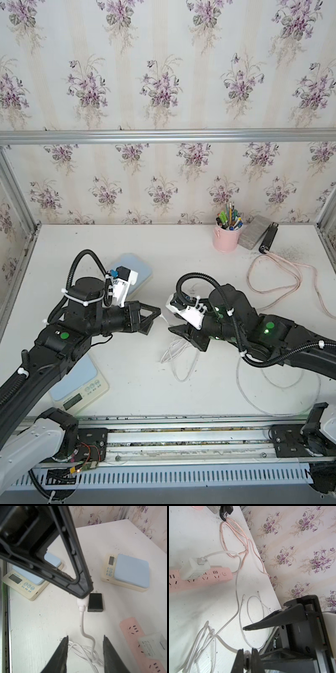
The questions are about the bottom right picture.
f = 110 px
Which ways, and how much each, should the gripper shift so its fingertips land on the white adapter at pixel (194, 568)? Spell it out. Left four inches / up one inch / forward six inches
Please say distance from gripper finger tip until the pink power strip at pixel (194, 581). Spell it out. Ten inches
